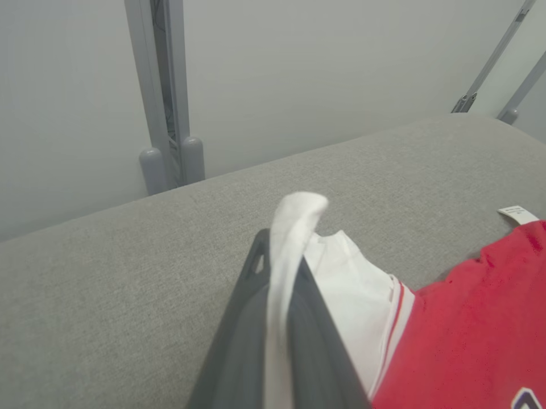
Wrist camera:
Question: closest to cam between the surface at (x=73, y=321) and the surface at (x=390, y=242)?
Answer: That would be the surface at (x=73, y=321).

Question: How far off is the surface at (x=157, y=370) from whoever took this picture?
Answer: Around 15.5 cm.

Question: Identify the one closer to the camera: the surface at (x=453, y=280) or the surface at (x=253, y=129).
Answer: The closer one is the surface at (x=453, y=280).

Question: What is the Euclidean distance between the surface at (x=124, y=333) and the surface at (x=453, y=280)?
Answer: Straight line: 24.6 cm.

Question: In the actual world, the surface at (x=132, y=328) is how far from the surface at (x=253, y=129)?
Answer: Straight line: 38.2 cm.

